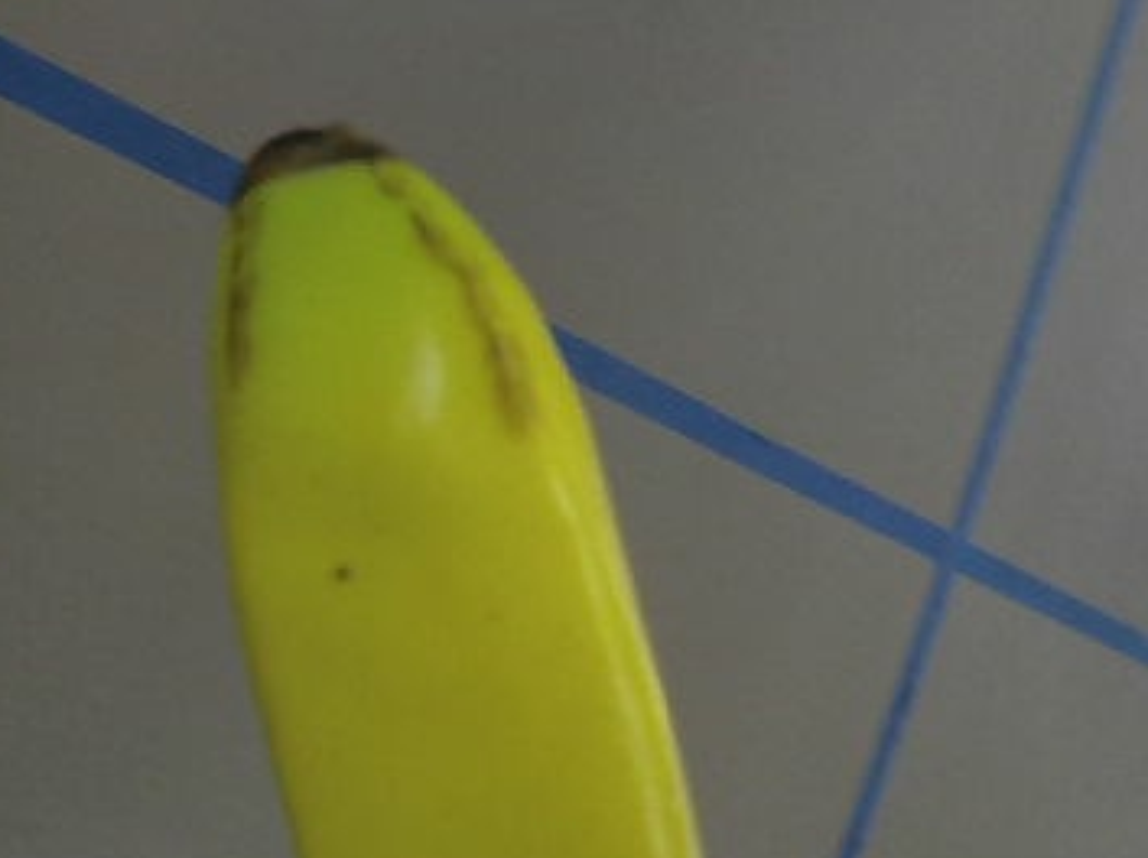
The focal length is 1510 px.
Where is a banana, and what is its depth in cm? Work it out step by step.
Pixel: (460, 690)
Edge pixels: (264, 713), (643, 637)
Span in the image = √((643 − 264)² + (713 − 637)²) = 387 px
True span ≈ 3.3 cm
Distance = focal length × true span / span in the image = 1510 × 3.3 / 387 = 12.9 cm
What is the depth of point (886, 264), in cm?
42.7
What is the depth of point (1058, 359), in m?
0.482
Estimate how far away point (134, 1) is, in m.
0.289
